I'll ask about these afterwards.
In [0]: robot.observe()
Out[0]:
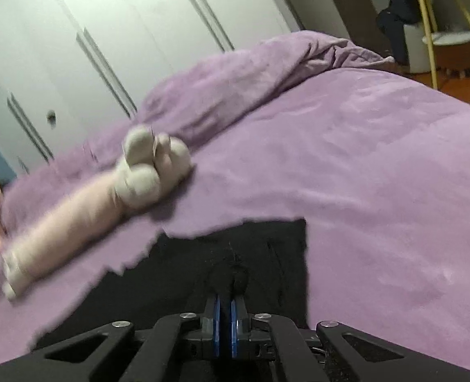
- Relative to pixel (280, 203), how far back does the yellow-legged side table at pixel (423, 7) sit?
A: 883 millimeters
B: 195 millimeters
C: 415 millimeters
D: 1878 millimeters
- A: 883 millimeters
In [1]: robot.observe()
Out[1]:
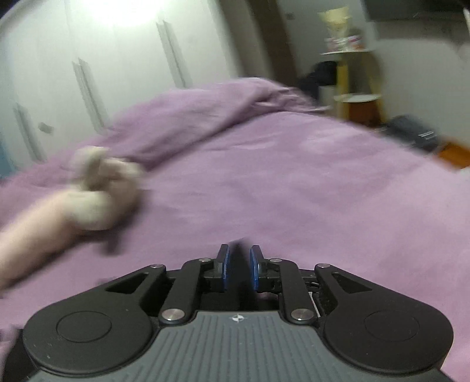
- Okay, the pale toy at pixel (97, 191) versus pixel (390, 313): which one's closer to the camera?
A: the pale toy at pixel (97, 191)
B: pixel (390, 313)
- B: pixel (390, 313)
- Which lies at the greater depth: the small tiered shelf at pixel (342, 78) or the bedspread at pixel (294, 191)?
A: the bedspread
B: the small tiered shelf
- B: the small tiered shelf
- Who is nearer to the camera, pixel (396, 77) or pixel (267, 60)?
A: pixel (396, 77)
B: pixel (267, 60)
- A: pixel (396, 77)
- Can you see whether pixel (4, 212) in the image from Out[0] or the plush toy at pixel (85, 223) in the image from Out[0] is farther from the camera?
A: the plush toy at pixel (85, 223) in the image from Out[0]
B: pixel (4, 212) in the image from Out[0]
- B: pixel (4, 212) in the image from Out[0]
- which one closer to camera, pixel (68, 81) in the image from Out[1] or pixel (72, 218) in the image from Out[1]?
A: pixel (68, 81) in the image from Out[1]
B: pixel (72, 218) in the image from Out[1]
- B: pixel (72, 218) in the image from Out[1]
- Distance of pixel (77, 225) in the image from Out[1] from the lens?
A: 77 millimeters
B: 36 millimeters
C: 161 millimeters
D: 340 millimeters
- D: 340 millimeters
